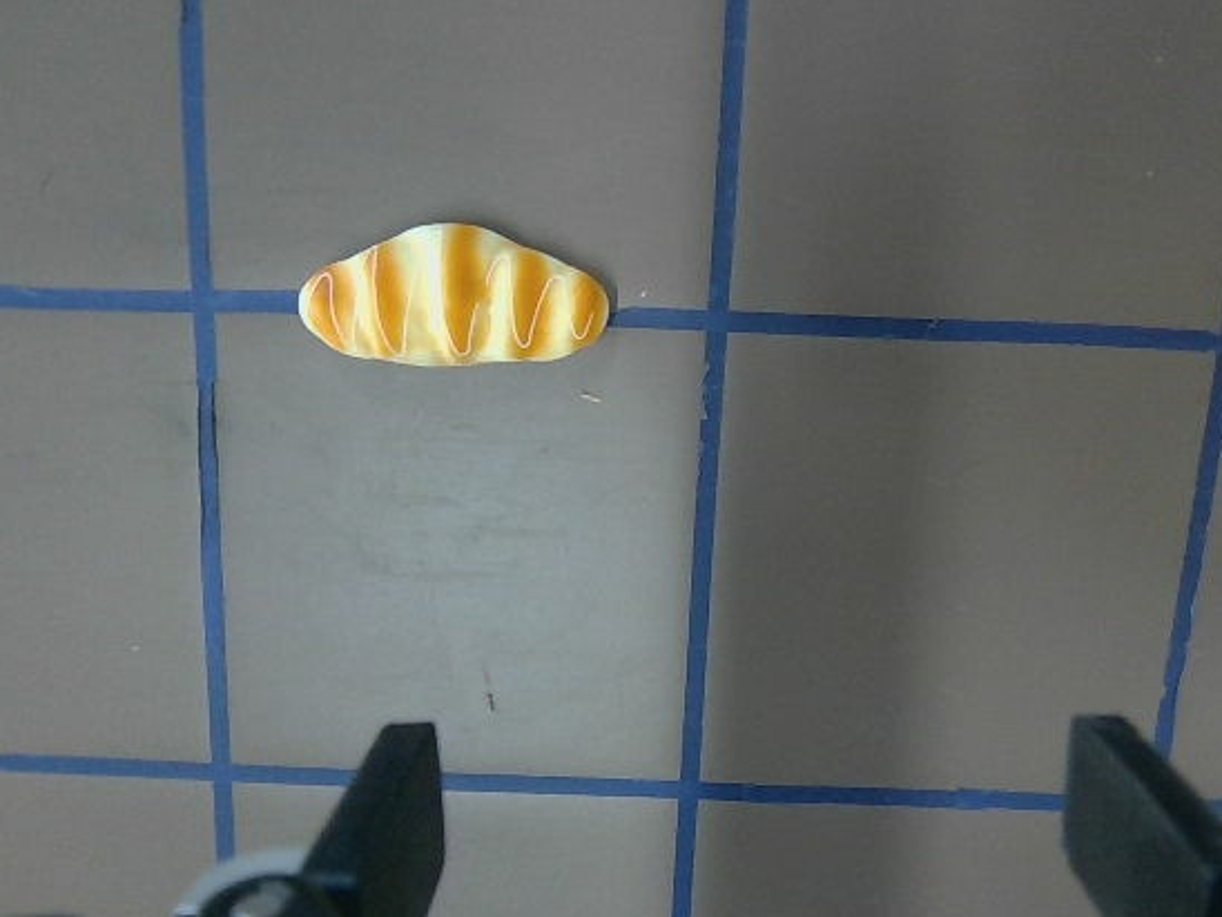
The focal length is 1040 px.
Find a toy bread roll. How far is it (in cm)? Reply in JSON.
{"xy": [456, 293], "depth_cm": 44.0}
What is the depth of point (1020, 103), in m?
0.46
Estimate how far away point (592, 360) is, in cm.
48.2
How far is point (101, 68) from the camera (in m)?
0.45
